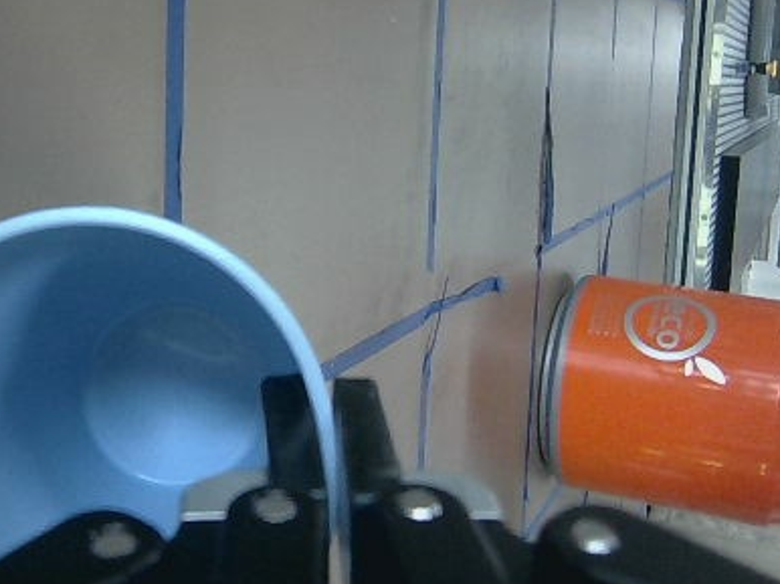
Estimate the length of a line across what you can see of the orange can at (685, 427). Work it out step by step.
Actual size ≈ 16.9 cm
Endpoints: (674, 505), (705, 291)
Size in the image = √((705 - 674)² + (505 - 291)²) = 216 px
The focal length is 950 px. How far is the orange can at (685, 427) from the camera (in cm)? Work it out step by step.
Distance = focal length · actual size / size in the image = 950 · 16.9 / 216 = 74.3 cm
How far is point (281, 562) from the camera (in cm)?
9.9
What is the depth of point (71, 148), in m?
0.27
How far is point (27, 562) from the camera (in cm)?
10.1
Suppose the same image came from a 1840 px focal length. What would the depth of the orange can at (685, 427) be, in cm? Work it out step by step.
Distance = focal length · actual size / size in the image = 1840 · 16.9 / 216 = 144.0 cm
